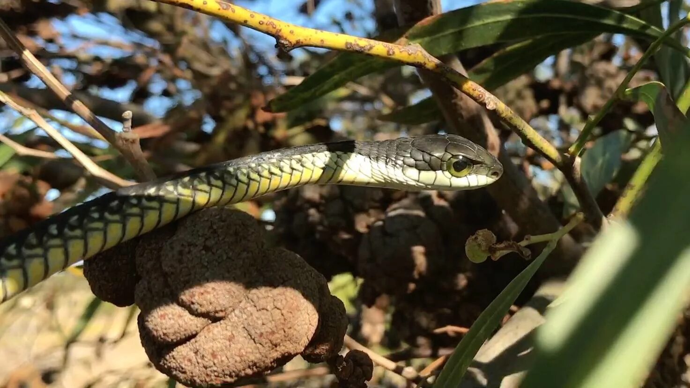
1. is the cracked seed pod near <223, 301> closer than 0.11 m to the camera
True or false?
False.
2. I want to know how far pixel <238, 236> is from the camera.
0.246 m.
